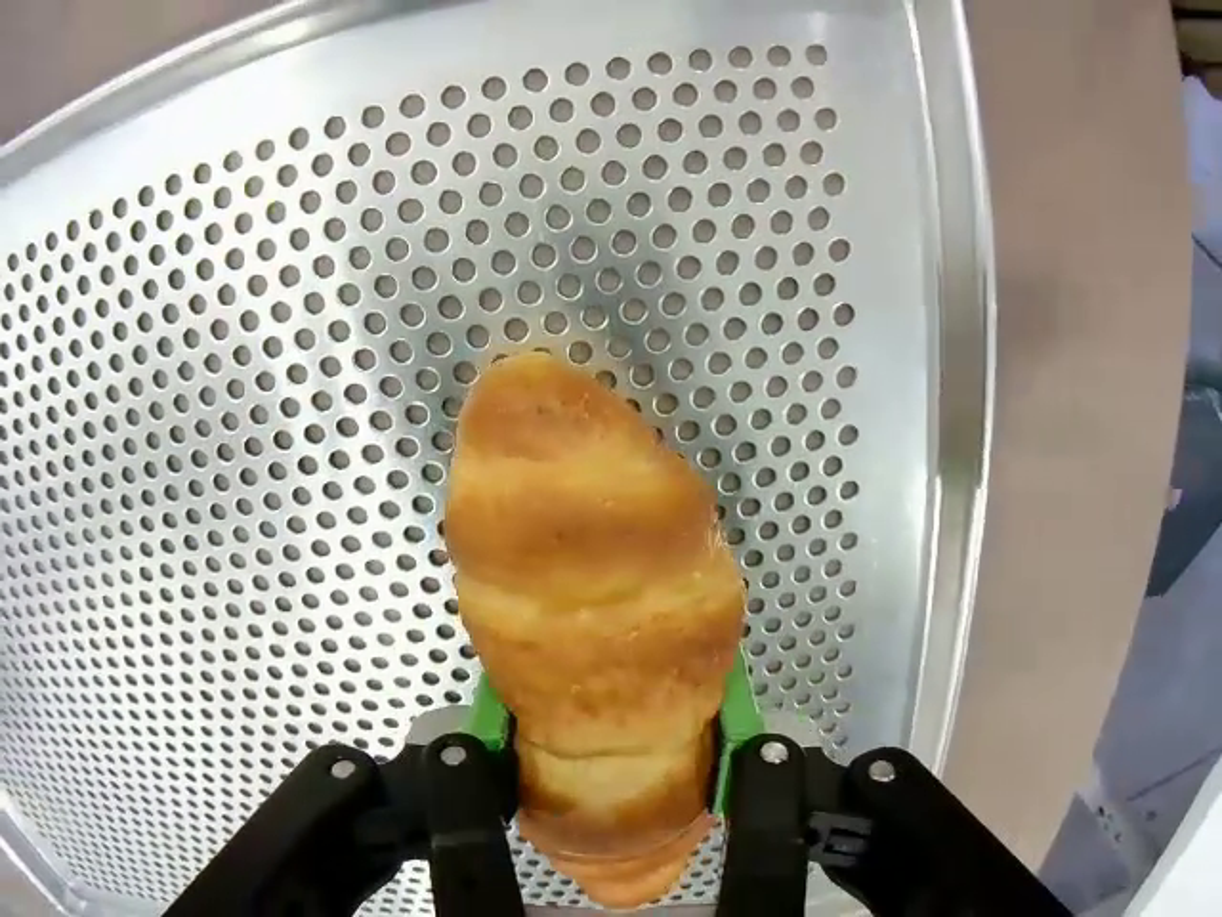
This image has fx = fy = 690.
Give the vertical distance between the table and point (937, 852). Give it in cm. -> Its height is 9.0 centimeters.
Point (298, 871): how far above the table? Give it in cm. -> Its height is 8.7 centimeters.
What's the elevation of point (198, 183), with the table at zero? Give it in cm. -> It's 0.0 centimeters up.
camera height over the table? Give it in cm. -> The camera is at 14.0 centimeters.
